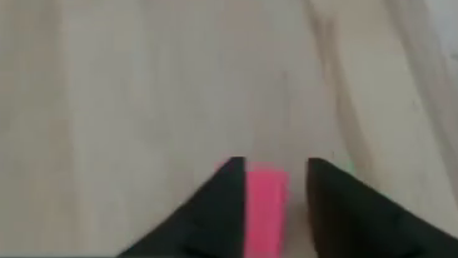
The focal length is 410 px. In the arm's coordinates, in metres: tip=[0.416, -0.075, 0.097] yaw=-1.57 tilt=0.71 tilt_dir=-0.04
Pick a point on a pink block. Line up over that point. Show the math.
Pink block: pixel (265, 178)
Going straight down, the gripper lands at: (256, 201)
Offset right in the picture ≈ 0.004 m
Offset up in the picture ≈ 0.010 m
Picture right, in the arm's axes = (cos(yaw), sin(yaw)) = (cos(-1.57), sin(-1.57)) = (0.001, -1.000)
Picture up, in the arm's axes = (-sin(yaw), cos(yaw)) = (1.000, 0.001)
Move = offset right × picture right + offset up × picture up = 0.004 × (0.001, -1.000) + 0.010 × (1.000, 0.001) = (0.010, -0.004) m
New position = tip + move = (0.416, -0.075) + (0.010, -0.004) = (0.426, -0.079) m
Distance to move = √(0.010² + (-0.004)²) = 0.011 m
Lined up before the move (within 0.02 m)? 0.011 < 0.02, so yes
